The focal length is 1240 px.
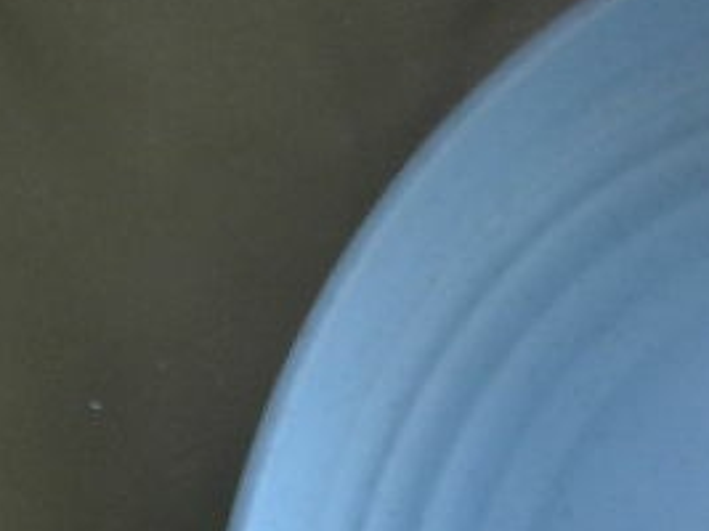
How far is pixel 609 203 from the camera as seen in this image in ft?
0.598

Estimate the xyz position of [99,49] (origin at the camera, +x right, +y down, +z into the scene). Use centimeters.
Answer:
(-3.5, -3.0, 17.2)

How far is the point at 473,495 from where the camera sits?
0.172 meters

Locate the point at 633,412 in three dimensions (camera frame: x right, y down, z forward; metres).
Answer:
(0.040, 0.021, 0.182)

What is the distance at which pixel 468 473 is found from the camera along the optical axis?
17.2cm

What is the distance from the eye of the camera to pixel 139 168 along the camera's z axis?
0.171m

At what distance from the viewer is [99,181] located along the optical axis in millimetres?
170

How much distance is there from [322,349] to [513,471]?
0.042m

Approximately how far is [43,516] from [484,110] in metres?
0.077

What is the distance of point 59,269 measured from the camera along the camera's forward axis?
16.6 centimetres

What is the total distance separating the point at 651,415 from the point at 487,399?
0.026 m

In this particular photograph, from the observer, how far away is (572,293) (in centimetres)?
18.1

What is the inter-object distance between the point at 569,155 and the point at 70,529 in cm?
8.4

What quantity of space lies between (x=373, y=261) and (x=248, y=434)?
0.035 meters

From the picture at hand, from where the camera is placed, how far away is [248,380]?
17.1cm

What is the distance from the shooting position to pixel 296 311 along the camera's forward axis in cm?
17.4

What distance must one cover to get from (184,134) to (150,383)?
0.035 m

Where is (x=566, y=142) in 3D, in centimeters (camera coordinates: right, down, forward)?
(2.8, -1.6, 17.1)
